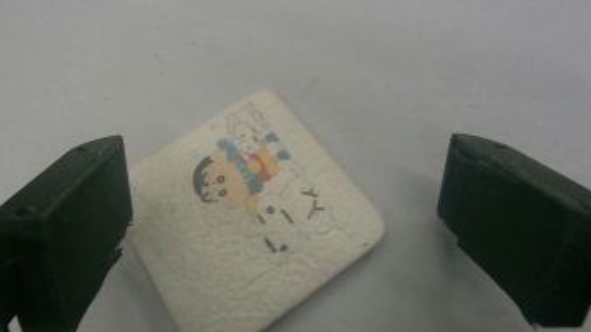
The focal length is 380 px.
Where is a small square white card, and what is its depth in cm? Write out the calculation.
Pixel: (258, 221)
Edges: (153, 279), (329, 157)
Size in pixels = sqrt((329 - 153)^2 + (279 - 157)^2) = 214 px
True size: about 5.8 cm
Distance = focal length * true size / size in pixels = 380 * 5.8 / 214 = 10.3 cm
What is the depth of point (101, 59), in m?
0.135
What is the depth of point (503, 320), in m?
0.091
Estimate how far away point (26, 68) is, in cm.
13.6
